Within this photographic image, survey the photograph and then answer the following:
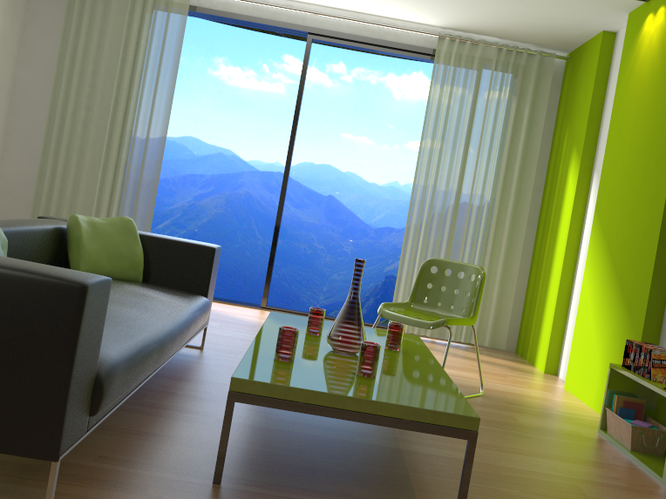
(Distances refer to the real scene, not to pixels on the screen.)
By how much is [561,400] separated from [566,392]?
33 cm

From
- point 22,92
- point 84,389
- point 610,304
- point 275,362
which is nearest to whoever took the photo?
point 84,389

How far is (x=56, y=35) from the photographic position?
6600 millimetres

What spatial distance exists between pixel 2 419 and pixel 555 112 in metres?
5.63

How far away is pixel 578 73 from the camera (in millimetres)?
6198

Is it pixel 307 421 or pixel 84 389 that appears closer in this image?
pixel 84 389

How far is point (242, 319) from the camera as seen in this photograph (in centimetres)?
601

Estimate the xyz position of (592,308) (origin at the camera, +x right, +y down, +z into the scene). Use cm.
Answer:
(170, 39, 505)

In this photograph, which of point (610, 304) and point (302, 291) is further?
point (302, 291)

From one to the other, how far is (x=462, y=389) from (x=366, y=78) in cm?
889

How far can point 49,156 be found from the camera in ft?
21.3

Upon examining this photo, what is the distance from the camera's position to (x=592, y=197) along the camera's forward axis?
5.70 metres

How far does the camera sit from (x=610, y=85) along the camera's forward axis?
568 centimetres

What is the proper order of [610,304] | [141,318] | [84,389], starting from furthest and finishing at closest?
[610,304] > [141,318] > [84,389]

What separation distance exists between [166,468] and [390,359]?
3.61ft

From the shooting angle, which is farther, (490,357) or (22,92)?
(22,92)

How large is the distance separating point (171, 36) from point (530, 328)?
3.87m

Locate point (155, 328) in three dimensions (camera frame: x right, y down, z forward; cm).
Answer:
(-70, 31, 307)

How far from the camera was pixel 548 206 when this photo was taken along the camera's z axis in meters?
6.44

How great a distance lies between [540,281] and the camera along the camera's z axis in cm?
634

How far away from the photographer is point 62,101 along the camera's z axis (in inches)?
256

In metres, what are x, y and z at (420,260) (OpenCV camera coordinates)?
(0.74, 0.10, 6.56)

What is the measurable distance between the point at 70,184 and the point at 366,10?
2873 millimetres
